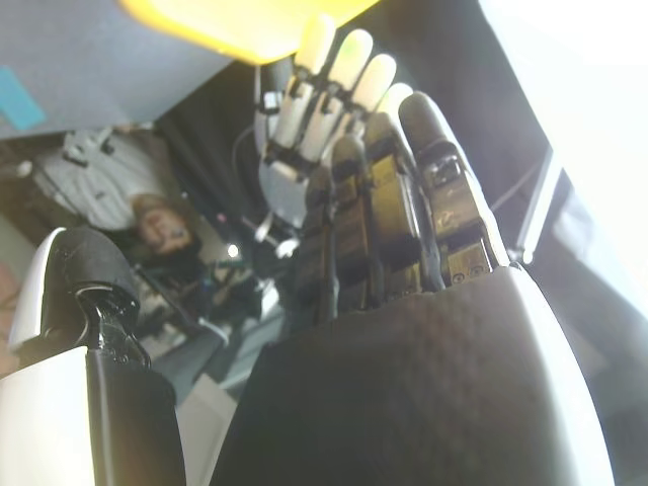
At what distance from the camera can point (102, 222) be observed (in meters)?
1.39

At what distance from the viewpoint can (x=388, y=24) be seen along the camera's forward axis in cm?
78.1

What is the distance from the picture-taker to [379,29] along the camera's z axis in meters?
0.80
